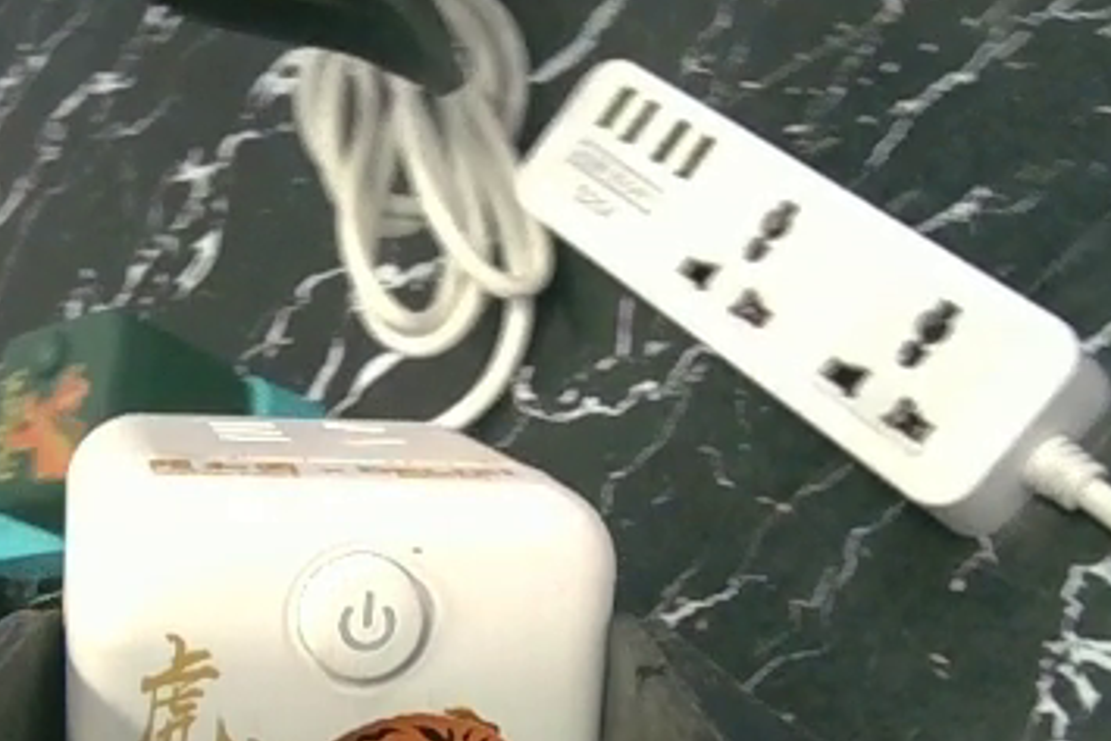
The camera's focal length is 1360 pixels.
- i need the depth for the power strip at (893, 345)
Tell me briefly.
- It's about 30.6 centimeters away.
- What's the actual width across the power strip at (893, 345)? Tell me briefly.
- I'd estimate 4.8 centimeters.
